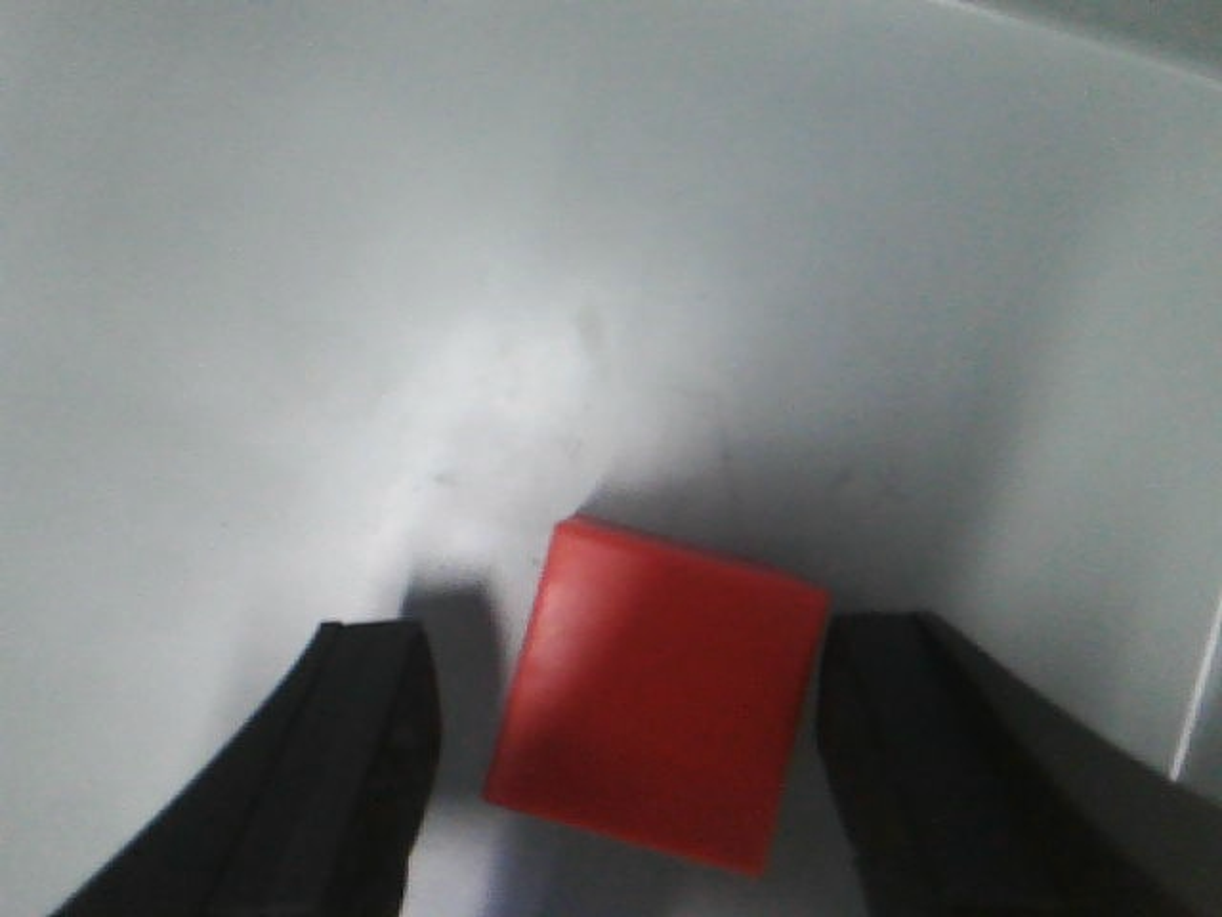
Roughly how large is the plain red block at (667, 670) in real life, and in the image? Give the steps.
True size ≈ 3.5 cm
Opposite edges: (621, 837), (700, 552)
Size in pixels = √((700 − 621)² + (837 − 552)²) = 296 px
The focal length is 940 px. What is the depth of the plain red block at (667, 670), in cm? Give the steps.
Distance from the camera = focal length × true size ÷ size in pixels = 940 × 3.5 ÷ 296 = 11.1 cm
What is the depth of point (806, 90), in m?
0.16
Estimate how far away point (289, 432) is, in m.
0.16
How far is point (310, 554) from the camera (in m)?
0.16
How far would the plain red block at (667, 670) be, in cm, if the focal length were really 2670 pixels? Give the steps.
Distance from the camera = focal length × true size ÷ size in pixels = 2670 × 3.5 ÷ 296 = 31.6 cm
